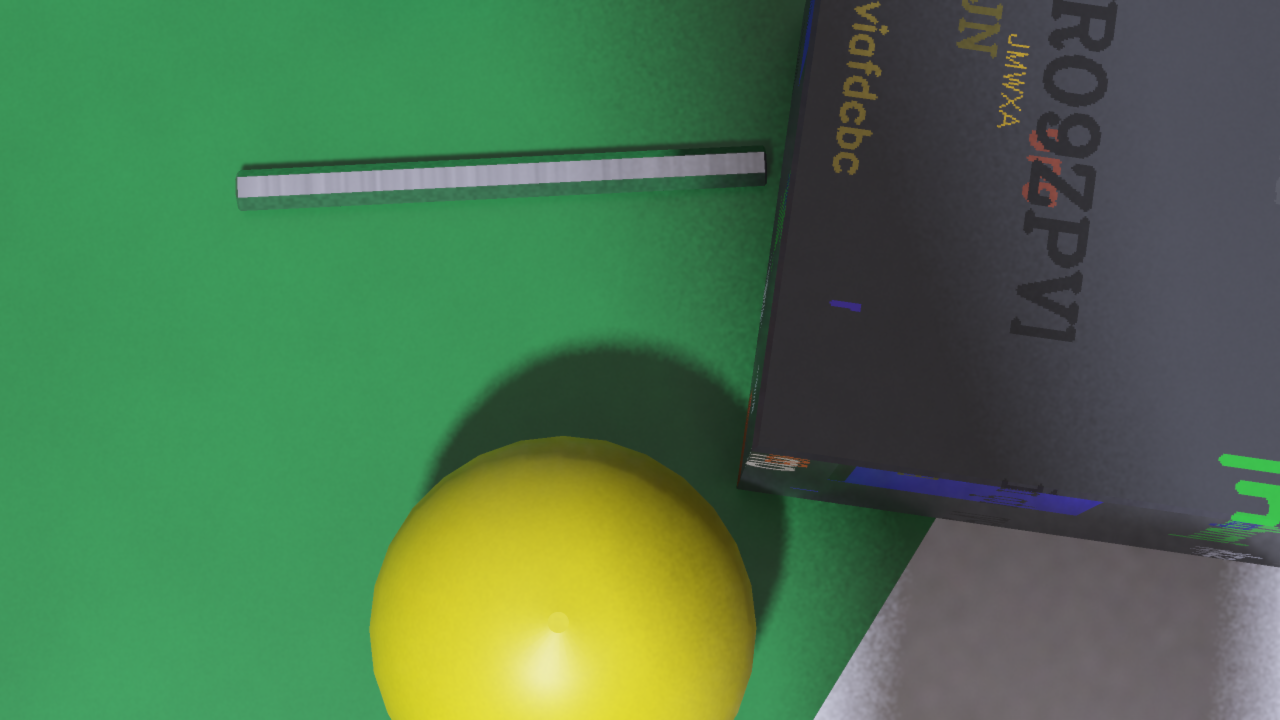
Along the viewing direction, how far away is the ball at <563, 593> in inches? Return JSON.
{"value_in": 16.4}

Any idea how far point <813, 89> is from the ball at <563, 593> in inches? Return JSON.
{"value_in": 3.1}

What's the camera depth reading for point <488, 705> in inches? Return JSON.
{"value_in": 16.5}

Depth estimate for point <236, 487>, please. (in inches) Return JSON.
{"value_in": 18.7}

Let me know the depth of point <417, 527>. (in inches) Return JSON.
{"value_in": 17.1}

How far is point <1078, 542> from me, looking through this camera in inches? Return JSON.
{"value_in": 18.7}

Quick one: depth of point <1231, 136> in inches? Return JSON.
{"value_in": 16.3}

